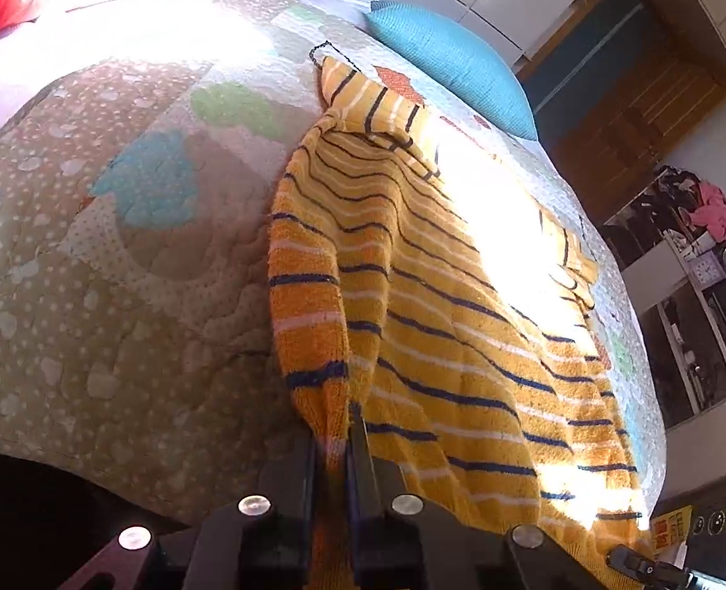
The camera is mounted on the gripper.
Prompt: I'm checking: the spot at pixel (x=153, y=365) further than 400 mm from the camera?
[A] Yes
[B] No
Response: B

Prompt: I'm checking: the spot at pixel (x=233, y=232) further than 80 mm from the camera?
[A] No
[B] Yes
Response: B

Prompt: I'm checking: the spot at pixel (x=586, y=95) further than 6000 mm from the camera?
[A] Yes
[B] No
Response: B

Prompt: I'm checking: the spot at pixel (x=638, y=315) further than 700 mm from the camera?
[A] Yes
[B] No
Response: A

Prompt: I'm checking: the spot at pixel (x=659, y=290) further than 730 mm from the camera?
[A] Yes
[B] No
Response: A

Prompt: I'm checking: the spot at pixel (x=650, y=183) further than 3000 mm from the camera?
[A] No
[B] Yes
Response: A

